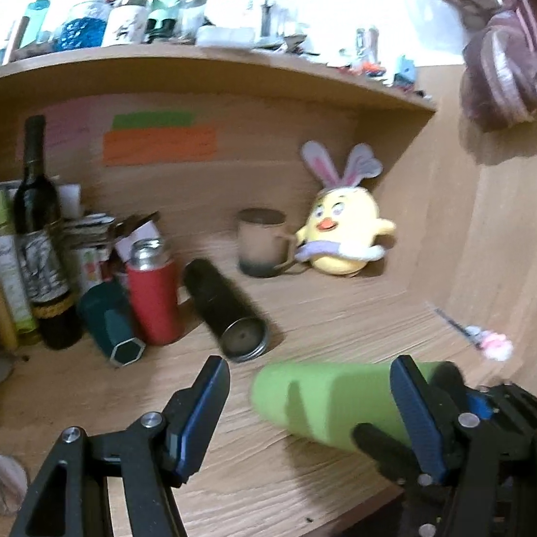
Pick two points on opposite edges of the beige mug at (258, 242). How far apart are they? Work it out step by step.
Physical size ~ 10.6 cm
Endpoints: (237, 243), (294, 242)
Size in pixels = sqrt((294 - 237)**2 + (243 - 242)**2) = 57 px
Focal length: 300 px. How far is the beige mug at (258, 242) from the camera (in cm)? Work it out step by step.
Depth = focal length * physical size / size in pixels = 300 * 10.6 / 57 = 55.8 cm
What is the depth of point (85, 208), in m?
0.389
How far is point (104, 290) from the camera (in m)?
0.304
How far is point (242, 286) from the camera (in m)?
0.523
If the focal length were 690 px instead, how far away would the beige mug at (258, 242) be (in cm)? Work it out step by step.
Depth = focal length * physical size / size in pixels = 690 * 10.6 / 57 = 128.3 cm
